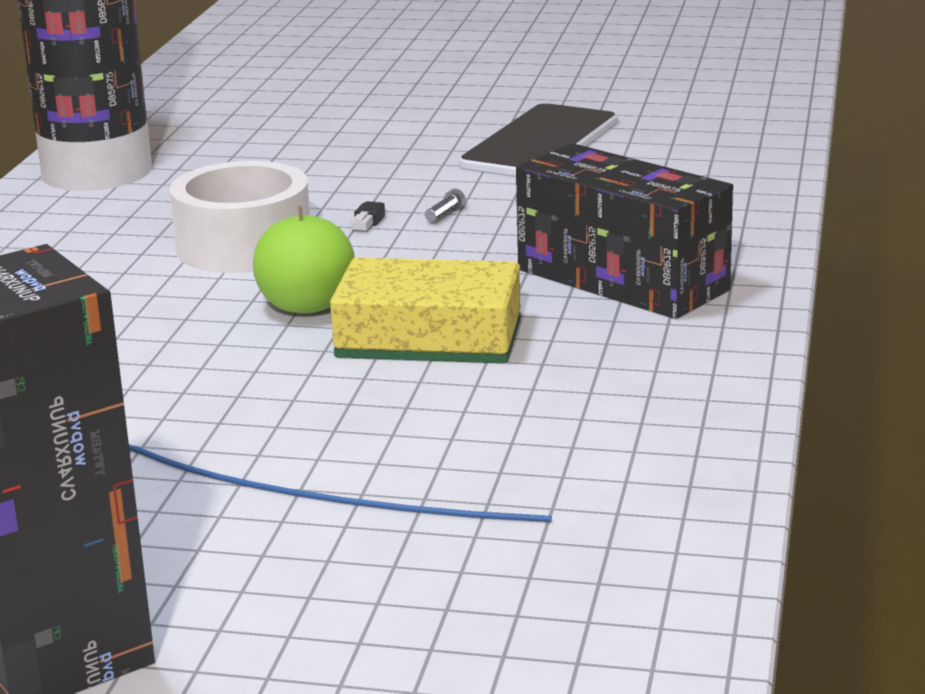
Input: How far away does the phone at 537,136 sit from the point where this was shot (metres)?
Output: 1.56
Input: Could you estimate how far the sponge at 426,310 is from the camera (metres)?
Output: 1.18
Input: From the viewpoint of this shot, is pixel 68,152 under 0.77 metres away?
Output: no
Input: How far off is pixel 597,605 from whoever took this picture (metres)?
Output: 0.94
